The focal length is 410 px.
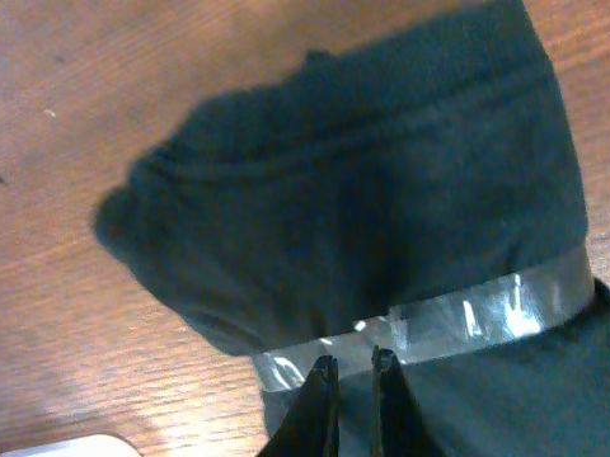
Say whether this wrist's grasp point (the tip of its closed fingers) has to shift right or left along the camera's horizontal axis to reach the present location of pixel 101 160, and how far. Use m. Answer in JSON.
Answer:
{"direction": "left", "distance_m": 0.085}

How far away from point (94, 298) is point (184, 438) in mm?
67

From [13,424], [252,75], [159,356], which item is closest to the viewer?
[252,75]

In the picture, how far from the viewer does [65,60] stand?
16.2cm

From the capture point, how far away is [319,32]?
5.24 inches

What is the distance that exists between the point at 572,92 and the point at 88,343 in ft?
0.653

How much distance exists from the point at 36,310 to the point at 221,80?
0.127 m

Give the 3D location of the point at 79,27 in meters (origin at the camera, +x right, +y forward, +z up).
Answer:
(-0.084, 0.159, 0.075)

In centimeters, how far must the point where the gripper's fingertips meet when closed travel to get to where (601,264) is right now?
8.8

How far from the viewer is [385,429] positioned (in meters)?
0.060

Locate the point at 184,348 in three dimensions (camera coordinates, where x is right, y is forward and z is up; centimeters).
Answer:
(-4.6, 16.4, -4.7)

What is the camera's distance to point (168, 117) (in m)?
0.153

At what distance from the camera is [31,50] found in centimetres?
16.6

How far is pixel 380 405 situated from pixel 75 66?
6.47 inches

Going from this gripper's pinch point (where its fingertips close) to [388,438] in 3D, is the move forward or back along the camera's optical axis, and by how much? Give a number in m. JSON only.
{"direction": "back", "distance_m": 0.037}

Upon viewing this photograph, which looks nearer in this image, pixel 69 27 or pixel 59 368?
pixel 69 27

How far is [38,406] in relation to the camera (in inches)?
7.44

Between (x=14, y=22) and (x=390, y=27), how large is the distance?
145 mm

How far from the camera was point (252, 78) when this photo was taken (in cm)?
14.2

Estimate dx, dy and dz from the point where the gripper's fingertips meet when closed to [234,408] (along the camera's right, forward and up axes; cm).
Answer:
(-3.4, 6.5, -3.4)

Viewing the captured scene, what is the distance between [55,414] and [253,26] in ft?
0.593

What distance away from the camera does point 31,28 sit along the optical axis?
0.542 feet

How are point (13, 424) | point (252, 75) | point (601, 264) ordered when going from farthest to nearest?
point (13, 424) → point (252, 75) → point (601, 264)

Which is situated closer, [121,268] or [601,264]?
[601,264]

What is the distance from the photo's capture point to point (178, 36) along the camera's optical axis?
5.81 inches

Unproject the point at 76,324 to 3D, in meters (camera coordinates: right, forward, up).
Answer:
(-0.094, 0.178, -0.040)
